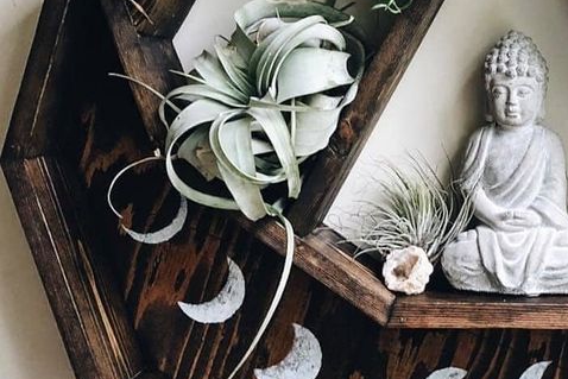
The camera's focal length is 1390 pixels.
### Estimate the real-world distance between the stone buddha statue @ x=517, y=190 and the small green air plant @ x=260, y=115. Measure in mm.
around 173 millimeters

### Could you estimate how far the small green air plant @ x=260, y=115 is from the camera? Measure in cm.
around 84.4 centimeters

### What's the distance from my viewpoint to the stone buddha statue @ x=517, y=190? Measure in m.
around 0.894 meters

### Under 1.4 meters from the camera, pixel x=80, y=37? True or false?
true

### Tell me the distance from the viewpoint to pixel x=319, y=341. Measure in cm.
around 94.3 centimeters

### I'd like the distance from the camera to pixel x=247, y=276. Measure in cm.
around 93.6 centimeters

